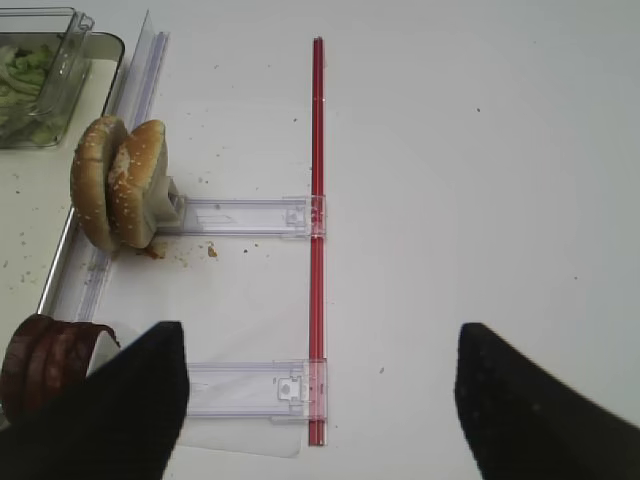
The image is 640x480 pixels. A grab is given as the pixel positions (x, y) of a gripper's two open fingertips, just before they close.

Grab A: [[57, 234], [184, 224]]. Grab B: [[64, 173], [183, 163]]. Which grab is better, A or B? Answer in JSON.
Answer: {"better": "B", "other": "slips"}

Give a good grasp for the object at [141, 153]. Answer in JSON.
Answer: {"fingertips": [[65, 173], [180, 176]]}

